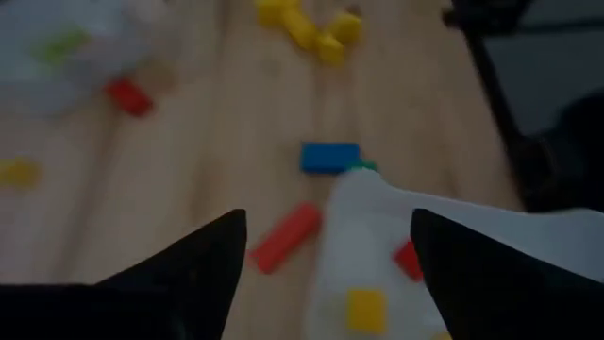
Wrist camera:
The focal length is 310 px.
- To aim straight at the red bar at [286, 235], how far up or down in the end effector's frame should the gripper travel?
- 3.9 in down
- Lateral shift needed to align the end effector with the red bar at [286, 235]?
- 1.1 in to the left
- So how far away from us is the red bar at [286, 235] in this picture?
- 11.5 in
